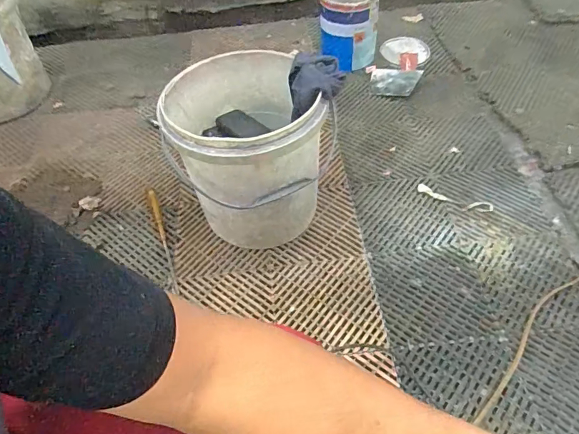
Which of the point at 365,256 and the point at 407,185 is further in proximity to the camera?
the point at 407,185

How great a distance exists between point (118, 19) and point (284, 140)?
46.66 inches

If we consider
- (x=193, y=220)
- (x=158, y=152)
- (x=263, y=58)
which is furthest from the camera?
(x=158, y=152)

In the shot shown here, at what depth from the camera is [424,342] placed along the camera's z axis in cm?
76.9

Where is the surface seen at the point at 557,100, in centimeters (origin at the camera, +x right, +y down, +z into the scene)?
(69.9, -30.5, 113.0)

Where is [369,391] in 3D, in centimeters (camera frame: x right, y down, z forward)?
(5.8, 12.6, 31.1)

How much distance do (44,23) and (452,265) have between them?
1628 millimetres

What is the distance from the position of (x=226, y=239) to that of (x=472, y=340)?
504 millimetres

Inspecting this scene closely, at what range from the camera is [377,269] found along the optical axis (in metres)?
0.871

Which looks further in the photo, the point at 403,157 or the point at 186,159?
the point at 403,157

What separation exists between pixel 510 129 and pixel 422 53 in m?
0.347

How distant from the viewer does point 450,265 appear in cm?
86.0

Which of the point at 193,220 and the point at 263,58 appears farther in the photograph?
the point at 193,220

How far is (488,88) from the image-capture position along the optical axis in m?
1.188

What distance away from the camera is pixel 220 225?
33.68 inches

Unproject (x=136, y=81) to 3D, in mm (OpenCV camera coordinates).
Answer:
(-468, -414, 1322)

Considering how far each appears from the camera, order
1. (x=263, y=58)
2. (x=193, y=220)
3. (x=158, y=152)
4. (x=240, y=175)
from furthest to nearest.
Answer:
1. (x=158, y=152)
2. (x=193, y=220)
3. (x=263, y=58)
4. (x=240, y=175)

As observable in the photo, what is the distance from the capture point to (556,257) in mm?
861

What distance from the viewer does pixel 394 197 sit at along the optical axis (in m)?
0.974

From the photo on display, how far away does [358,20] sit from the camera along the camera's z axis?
45.19 inches

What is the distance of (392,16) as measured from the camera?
1.459 m

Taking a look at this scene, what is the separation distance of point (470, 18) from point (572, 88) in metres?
0.412

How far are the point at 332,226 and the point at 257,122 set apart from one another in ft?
0.909
